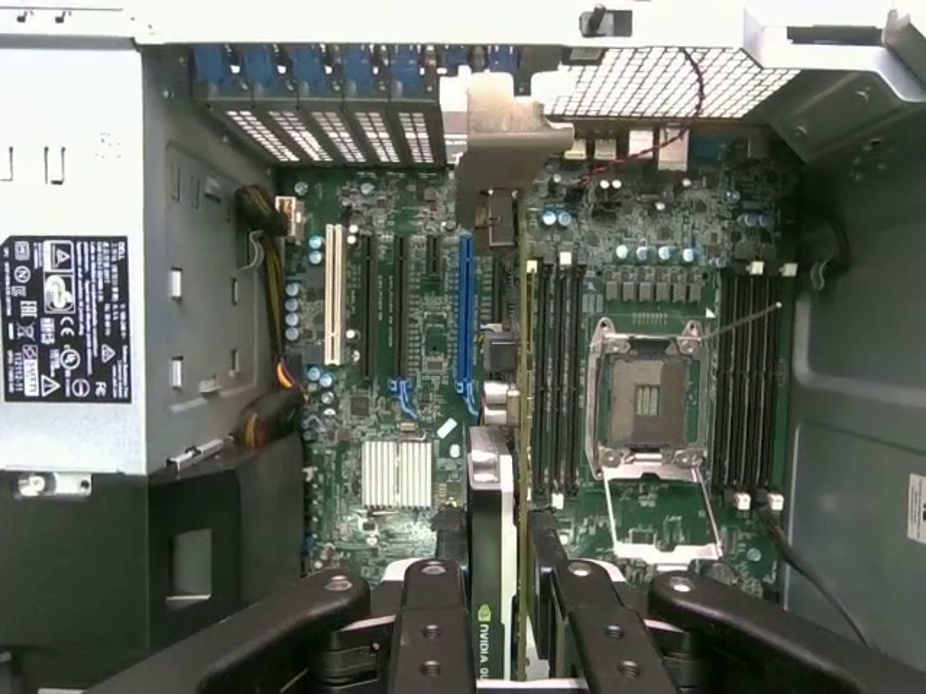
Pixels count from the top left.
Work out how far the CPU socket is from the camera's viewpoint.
361 mm
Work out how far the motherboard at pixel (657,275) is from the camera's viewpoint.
357 mm
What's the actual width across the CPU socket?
79 mm
